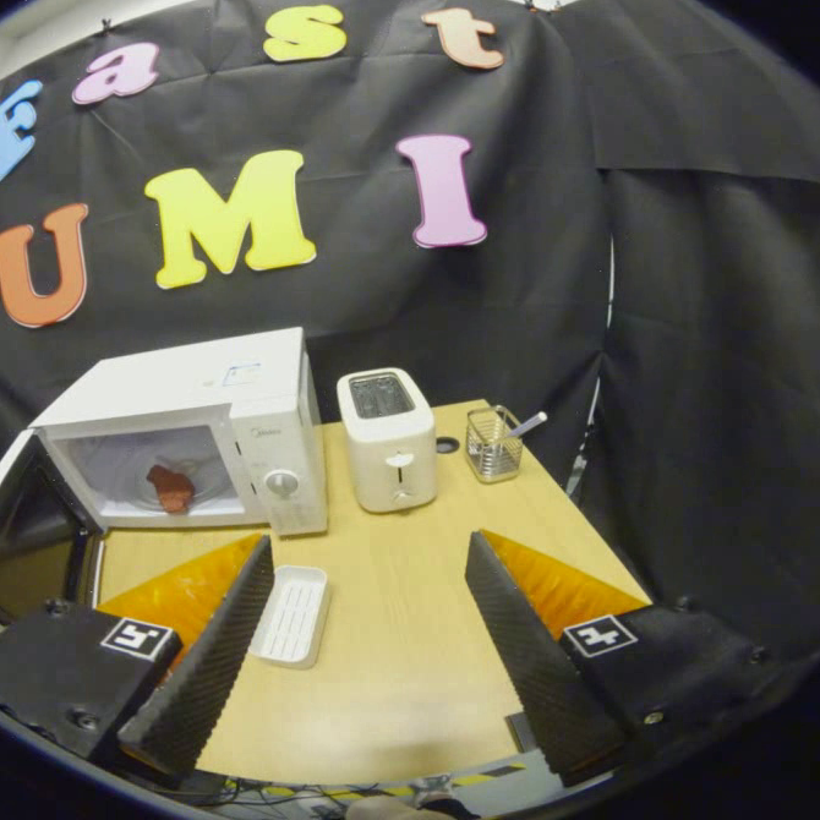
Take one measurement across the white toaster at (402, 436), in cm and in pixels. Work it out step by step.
True span ≈ 12.0 cm
Edges: (348, 446), (434, 431)
Span in the image = √((434 − 348)² + (446 − 431)²) = 87 px
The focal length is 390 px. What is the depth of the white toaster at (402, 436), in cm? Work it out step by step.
Distance = focal length × true span / span in the image = 390 × 12.0 / 87 = 53.8 cm
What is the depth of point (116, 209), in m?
0.662
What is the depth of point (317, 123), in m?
0.661
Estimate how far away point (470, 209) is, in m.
0.760
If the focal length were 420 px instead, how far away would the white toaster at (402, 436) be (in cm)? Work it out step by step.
Distance = focal length × true span / span in the image = 420 × 12.0 / 87 = 57.9 cm
